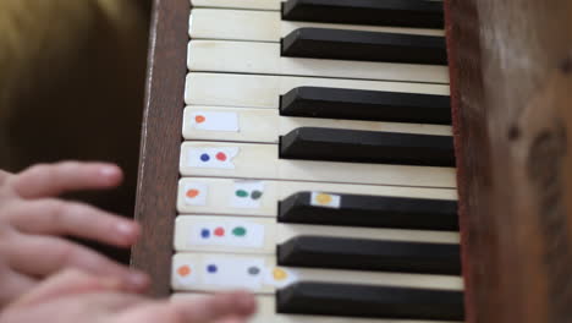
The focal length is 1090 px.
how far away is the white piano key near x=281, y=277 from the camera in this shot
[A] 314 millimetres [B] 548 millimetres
B
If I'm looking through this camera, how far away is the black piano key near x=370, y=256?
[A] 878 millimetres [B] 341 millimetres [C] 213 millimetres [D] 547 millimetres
D
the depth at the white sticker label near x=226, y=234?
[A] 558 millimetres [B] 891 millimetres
A
